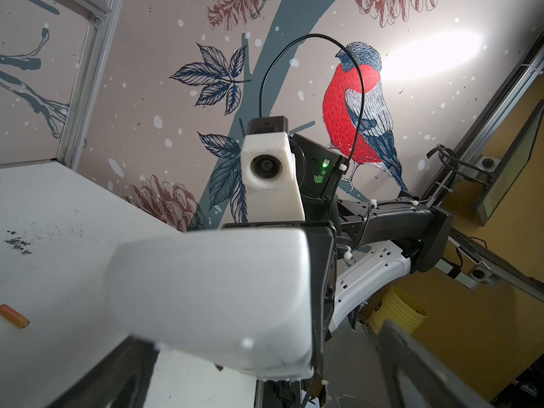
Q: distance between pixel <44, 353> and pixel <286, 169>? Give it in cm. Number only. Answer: 40.4
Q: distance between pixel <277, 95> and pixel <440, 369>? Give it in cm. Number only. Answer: 63.4
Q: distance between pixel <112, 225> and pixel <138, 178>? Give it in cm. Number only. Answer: 20.3
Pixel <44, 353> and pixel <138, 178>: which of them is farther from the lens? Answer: pixel <138, 178>
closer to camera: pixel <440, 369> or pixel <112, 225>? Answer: pixel <440, 369>
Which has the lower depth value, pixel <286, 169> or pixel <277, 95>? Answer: pixel <286, 169>
